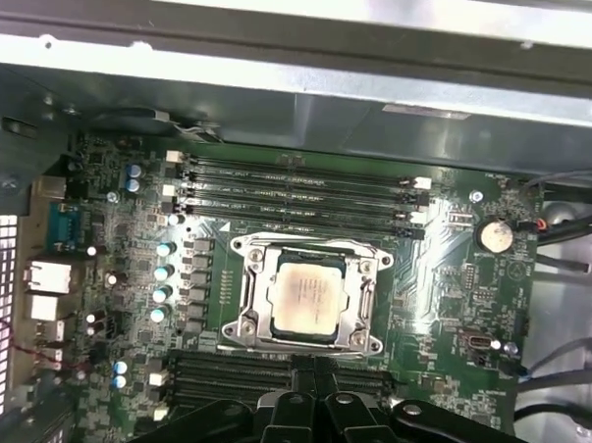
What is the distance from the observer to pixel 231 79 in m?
0.097

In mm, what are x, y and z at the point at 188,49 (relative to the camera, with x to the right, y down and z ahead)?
(-27, -43, 96)

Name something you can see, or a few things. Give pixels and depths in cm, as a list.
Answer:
- cpu [309, 296]: 24.4 cm

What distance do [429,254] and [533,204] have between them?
0.075 m

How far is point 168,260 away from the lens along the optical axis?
0.250m

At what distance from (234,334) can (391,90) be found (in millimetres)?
198

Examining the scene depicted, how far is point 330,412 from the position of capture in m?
0.108

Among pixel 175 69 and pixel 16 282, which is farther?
pixel 16 282

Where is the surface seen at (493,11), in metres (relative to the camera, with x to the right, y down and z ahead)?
(0.058, -0.061, 0.113)

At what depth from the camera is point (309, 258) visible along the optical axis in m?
0.247

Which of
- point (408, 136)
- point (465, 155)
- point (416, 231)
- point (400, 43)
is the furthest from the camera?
point (416, 231)

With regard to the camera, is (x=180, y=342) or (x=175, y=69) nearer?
(x=175, y=69)

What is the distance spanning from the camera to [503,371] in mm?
255

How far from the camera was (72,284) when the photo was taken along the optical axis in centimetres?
22.5

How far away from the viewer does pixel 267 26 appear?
9.6cm

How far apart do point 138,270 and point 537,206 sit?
0.262 m

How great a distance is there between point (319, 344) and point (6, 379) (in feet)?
0.597

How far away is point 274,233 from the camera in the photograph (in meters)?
0.249
